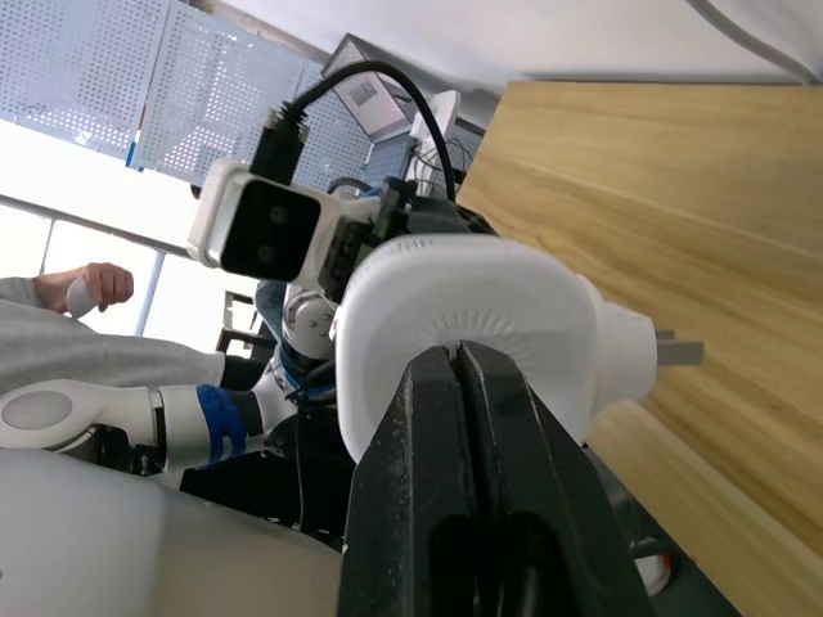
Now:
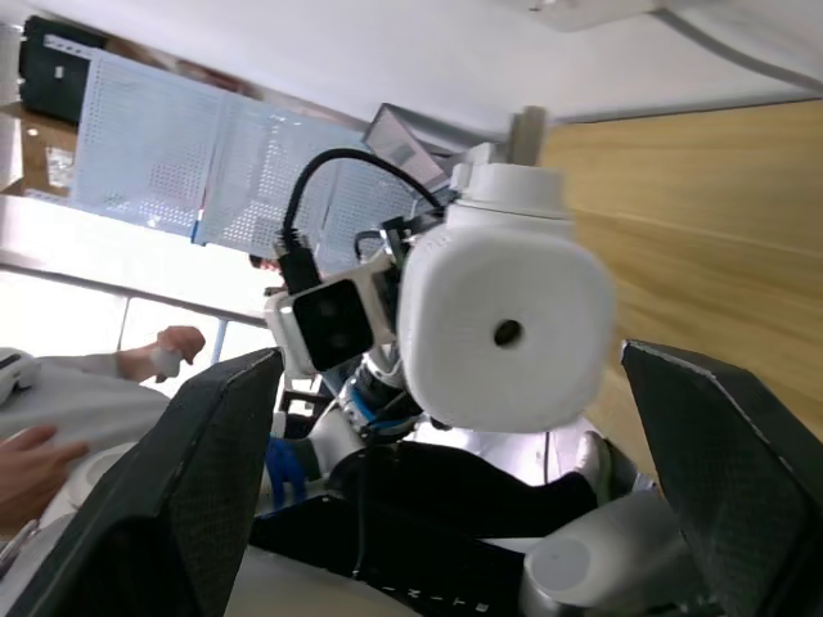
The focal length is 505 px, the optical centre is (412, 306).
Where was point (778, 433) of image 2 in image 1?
on the gripper
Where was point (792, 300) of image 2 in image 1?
[751, 288]
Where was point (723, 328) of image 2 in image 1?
[679, 309]
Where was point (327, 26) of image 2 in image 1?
out of view
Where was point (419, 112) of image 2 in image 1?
[385, 48]
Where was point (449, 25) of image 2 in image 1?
out of view
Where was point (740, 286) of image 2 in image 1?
[701, 269]
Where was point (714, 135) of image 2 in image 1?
[692, 111]
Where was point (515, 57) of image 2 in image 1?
out of view
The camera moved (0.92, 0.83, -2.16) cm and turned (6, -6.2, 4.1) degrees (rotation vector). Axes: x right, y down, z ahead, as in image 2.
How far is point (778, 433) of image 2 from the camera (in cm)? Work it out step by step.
Match in image 1: it moves with the camera, so can't triangulate
Depth ≈ 6.4 cm
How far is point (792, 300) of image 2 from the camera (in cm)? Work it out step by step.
Match in image 1: (751, 288)
Lens distortion: small
Corrected for the turn = (751, 288) rotated by (-6, 6.2, -4.1) degrees = (836, 313)
Parallax in x = 836 - 792 = 44 px
Pixels from centre = 836 - 412 = 424 px
Depth = (focal length * move right - pixels from centre * move ahead) / parallax = (505 * 0.92 - 424 * (-2.16)) / 44 = (464.6 - (-915.84)) / 44 = 1380.44 / 44 = 31.4 cm
